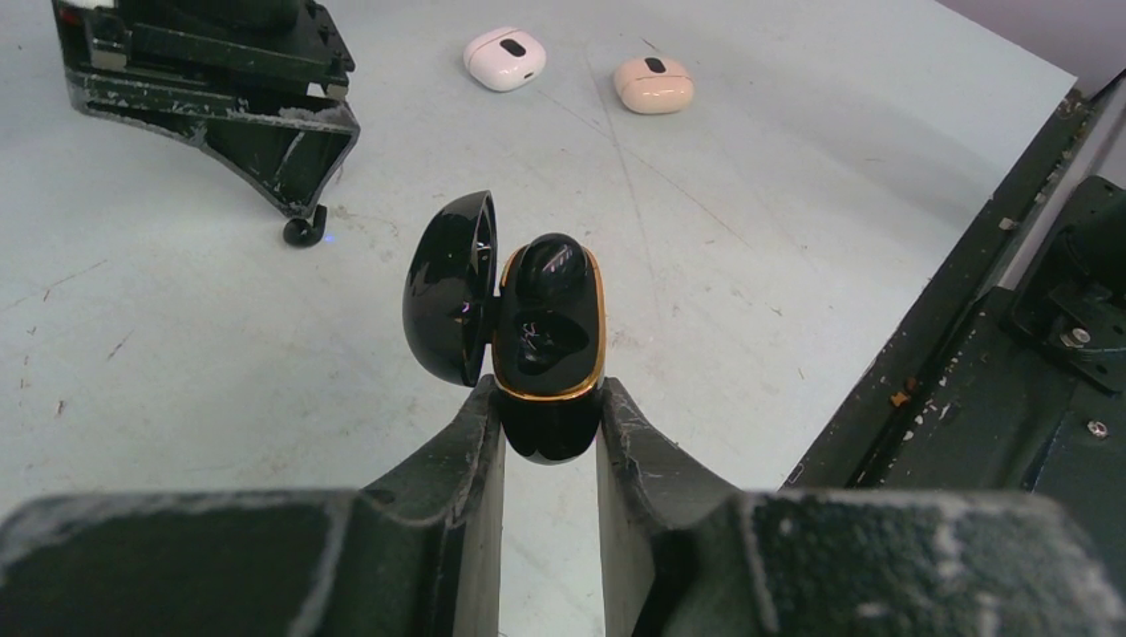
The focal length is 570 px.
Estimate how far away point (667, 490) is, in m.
0.078
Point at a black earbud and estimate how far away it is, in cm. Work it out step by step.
Position in the image: (303, 232)
Edges: (285, 241), (326, 219)
Span in pixels = sqrt((326 - 285)^2 + (241 - 219)^2) = 47 px
Actual span ≈ 2.4 cm
Depth = focal length * actual span / span in pixels = 570 * 2.4 / 47 = 29.1 cm
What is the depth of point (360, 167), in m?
0.337
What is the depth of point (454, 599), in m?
0.065
